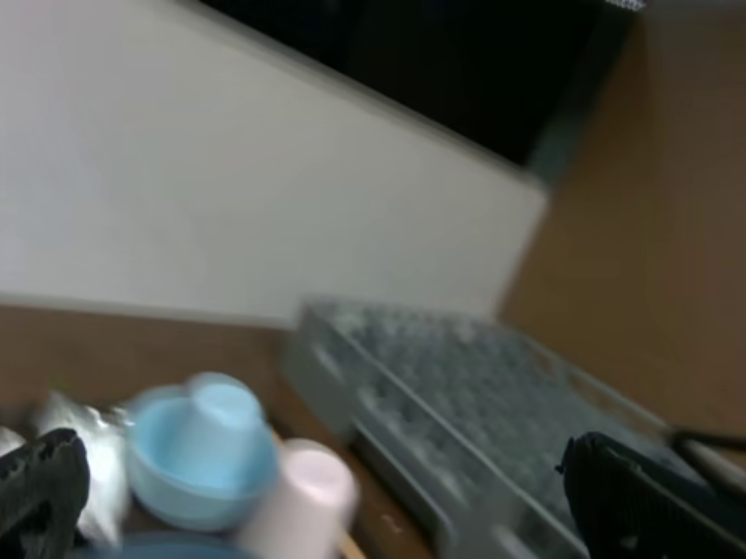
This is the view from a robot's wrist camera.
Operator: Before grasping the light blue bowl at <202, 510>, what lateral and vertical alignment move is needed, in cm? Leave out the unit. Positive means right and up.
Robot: (-8.7, -23.2)
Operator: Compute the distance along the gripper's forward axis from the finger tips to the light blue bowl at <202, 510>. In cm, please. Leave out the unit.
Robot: 17.8
